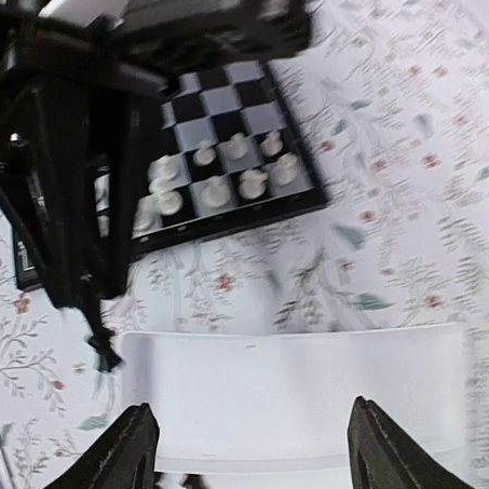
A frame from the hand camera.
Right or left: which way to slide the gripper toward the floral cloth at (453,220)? right
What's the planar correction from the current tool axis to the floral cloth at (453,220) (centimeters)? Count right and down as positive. [20, 4]
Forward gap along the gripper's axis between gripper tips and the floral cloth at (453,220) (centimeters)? 23
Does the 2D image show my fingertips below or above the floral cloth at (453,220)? Below
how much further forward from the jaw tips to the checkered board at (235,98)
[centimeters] 29
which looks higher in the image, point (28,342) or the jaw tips Point (28,342)
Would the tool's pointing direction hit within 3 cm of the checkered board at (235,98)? No
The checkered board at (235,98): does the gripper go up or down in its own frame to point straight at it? up
